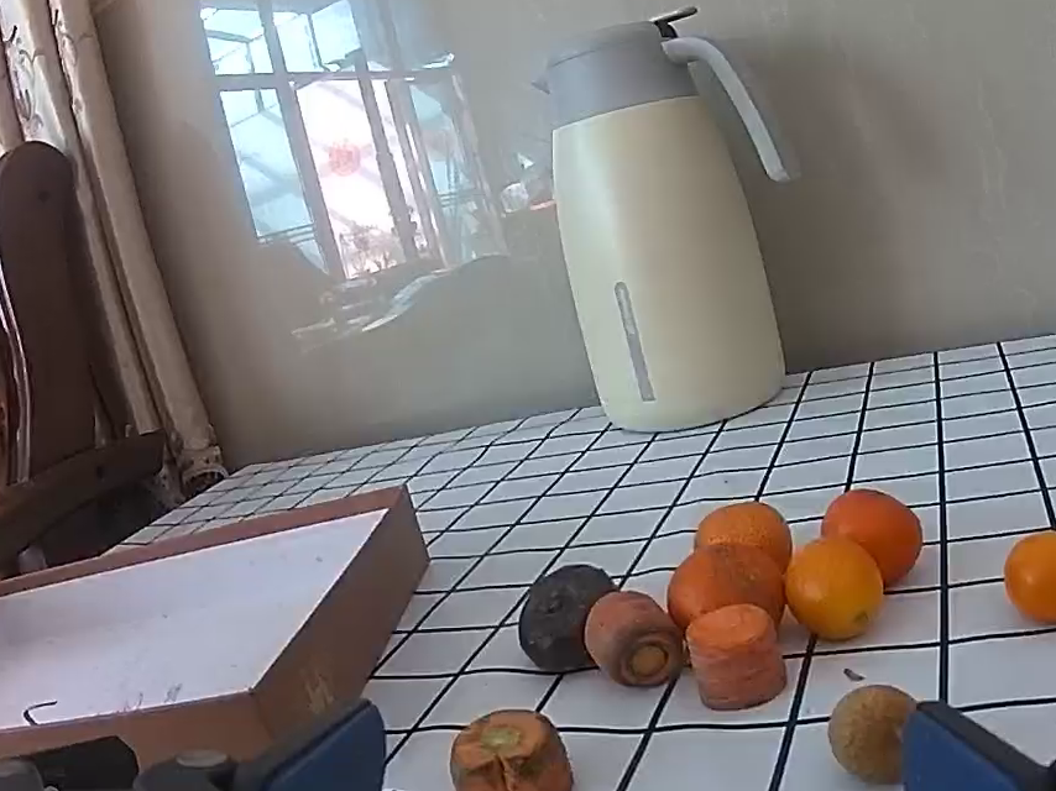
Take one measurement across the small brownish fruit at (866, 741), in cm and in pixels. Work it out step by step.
Real size ~ 2.7 cm
Opposite edges: (858, 780), (879, 683)
Apparent size = sqrt((879 - 858)**2 + (780 - 683)**2) = 99 px
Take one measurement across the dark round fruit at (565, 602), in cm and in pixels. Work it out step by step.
Real size ~ 4.3 cm
Opposite edges: (545, 673), (577, 564)
Apparent size = sqrt((577 - 545)**2 + (673 - 564)**2) = 114 px
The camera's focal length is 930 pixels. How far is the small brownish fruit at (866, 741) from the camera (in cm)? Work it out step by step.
Depth = focal length * real size / apparent size = 930 * 2.7 / 99 = 25.4 cm
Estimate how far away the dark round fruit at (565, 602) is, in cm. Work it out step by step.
Depth = focal length * real size / apparent size = 930 * 4.3 / 114 = 35.1 cm
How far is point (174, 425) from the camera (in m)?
0.870
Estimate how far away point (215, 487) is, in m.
0.810
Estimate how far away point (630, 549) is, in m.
0.447
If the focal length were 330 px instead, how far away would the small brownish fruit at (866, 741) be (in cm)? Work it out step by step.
Depth = focal length * real size / apparent size = 330 * 2.7 / 99 = 9.0 cm
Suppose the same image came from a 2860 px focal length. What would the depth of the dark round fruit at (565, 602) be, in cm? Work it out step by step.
Depth = focal length * real size / apparent size = 2860 * 4.3 / 114 = 107.9 cm
